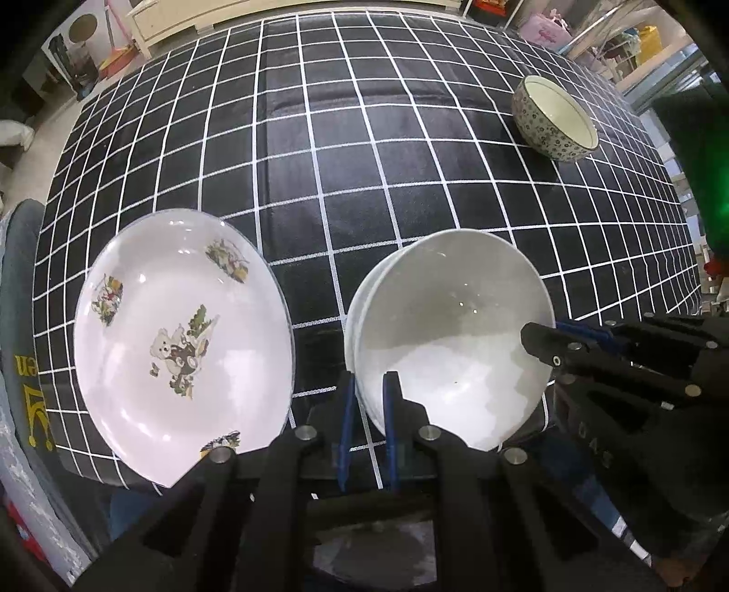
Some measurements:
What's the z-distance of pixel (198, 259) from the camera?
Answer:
From the look of it, pixel (198, 259) is 16.9 cm from the camera.
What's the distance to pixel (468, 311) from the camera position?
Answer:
Seen from the camera, pixel (468, 311) lies at a depth of 16.1 cm.
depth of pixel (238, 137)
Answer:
In this image, the depth of pixel (238, 137) is roughly 20.6 cm.
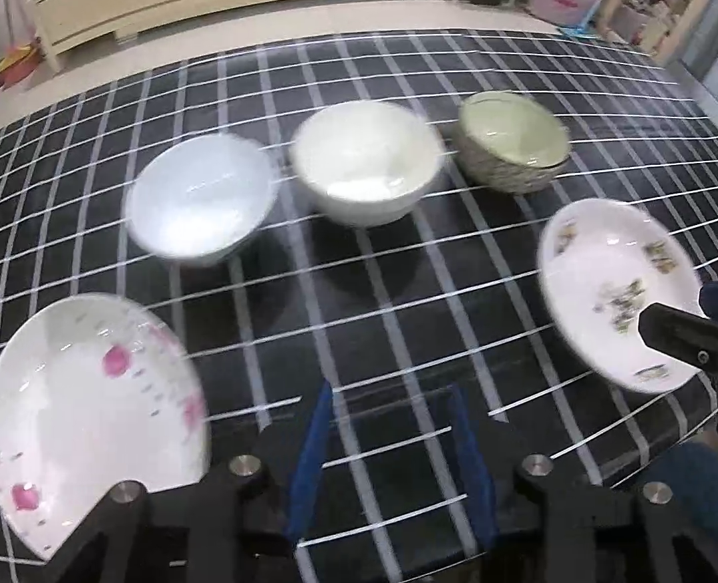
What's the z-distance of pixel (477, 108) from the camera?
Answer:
From the look of it, pixel (477, 108) is 33.6 cm from the camera.
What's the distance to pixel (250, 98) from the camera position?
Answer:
Seen from the camera, pixel (250, 98) lies at a depth of 40.7 cm.
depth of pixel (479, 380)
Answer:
In this image, the depth of pixel (479, 380) is roughly 27.9 cm.
